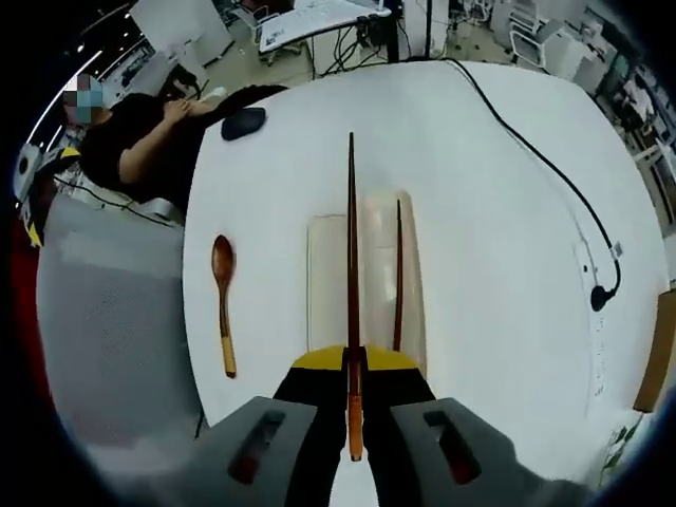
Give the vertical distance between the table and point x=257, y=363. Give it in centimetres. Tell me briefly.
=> Measured up from the table, point x=257, y=363 is at 0.0 cm.
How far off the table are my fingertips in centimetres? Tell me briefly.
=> The fingertips are 9.1 cm off the table.
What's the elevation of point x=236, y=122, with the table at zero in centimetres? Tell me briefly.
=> Point x=236, y=122 is 2.5 cm above the table.
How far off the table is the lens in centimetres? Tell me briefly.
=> The lens's height over the table is 22.9 cm.
